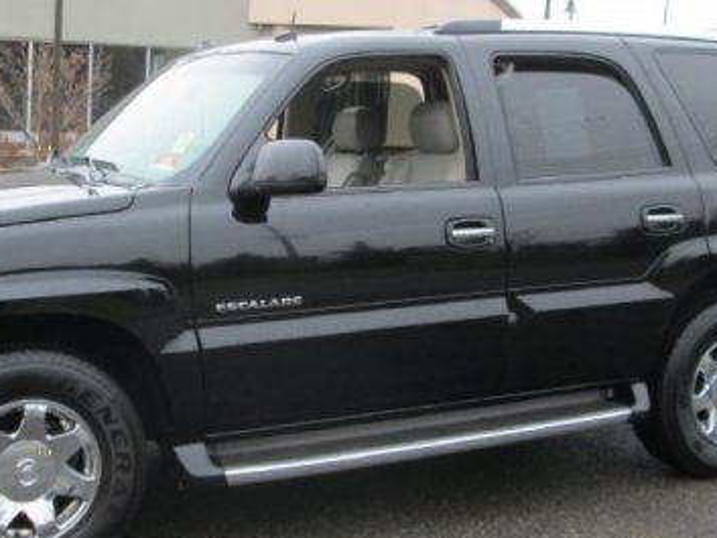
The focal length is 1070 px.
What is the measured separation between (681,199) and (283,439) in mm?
1997

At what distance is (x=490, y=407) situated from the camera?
14.1 feet

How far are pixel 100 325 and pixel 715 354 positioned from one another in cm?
272

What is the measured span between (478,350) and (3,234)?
183cm

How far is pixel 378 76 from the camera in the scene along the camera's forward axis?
4.58 m

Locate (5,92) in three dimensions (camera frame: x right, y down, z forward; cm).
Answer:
(-635, -317, 1864)

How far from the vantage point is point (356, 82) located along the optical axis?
4.59m

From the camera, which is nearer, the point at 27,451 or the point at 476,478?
the point at 27,451

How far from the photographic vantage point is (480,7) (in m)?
30.7

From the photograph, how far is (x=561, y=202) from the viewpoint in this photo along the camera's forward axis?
4.31 metres

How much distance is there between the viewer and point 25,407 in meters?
3.40

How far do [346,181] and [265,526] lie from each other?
55.6 inches

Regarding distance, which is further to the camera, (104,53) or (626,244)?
(104,53)

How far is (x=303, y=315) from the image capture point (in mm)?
3787

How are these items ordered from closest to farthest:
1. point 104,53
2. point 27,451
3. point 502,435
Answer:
1. point 27,451
2. point 502,435
3. point 104,53

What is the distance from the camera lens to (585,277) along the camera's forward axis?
172 inches

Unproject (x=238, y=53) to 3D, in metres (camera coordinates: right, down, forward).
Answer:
(-0.50, -0.90, 4.41)

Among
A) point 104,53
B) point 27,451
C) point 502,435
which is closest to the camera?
point 27,451

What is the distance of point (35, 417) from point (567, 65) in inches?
103

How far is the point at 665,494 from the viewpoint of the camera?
15.2ft

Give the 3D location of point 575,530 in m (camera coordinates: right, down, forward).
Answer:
(0.82, 1.00, 4.19)

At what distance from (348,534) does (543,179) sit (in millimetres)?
1589

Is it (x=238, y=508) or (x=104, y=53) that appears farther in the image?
(x=104, y=53)
